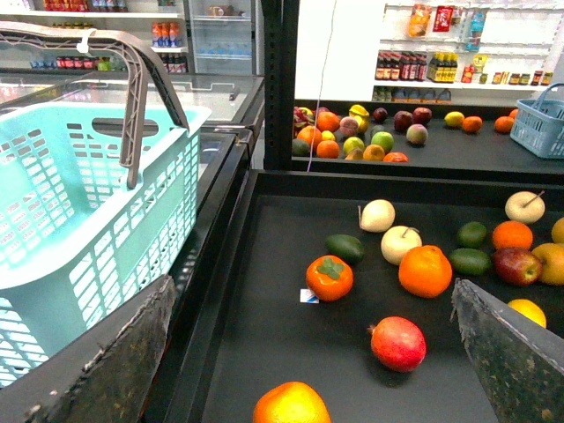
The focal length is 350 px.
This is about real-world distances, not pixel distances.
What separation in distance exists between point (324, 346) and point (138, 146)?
436 mm

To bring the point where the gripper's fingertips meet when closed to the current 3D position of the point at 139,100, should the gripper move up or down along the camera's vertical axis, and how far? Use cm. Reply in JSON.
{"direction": "up", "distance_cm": 11.8}

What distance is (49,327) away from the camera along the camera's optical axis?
255mm

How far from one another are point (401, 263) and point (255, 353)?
339 millimetres

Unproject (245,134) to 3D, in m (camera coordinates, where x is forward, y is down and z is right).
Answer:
(1.014, -0.232, -0.104)

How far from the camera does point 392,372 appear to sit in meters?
0.538

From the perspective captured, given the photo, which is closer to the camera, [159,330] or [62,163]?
[159,330]

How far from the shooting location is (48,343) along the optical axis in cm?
26.5

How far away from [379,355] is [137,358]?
519mm

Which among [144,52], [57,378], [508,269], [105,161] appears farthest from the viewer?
[508,269]

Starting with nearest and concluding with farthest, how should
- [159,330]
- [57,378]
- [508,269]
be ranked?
1. [57,378]
2. [159,330]
3. [508,269]

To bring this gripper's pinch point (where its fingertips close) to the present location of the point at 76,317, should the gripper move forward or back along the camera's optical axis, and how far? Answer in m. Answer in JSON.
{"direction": "forward", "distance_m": 0.166}

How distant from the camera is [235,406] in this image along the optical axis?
19.20 inches

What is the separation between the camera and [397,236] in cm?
74.9

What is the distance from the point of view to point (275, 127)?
3.105 ft

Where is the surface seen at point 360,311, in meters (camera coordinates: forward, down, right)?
(0.643, 0.177, 0.145)

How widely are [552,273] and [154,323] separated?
0.842 metres

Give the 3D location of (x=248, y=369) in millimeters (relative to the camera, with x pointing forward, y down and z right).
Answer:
(537, 238, -51)

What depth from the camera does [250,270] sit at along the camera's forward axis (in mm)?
735

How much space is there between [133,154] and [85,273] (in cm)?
10.4

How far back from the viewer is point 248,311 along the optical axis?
0.638 meters

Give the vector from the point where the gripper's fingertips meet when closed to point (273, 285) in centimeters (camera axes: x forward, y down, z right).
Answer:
(59.8, 11.8, -2.5)

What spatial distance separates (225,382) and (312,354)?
0.467ft

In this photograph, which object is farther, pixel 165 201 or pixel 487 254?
pixel 487 254

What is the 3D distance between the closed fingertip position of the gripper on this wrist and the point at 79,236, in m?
0.216

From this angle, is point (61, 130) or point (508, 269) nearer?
point (61, 130)

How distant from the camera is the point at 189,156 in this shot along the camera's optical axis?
46.1cm
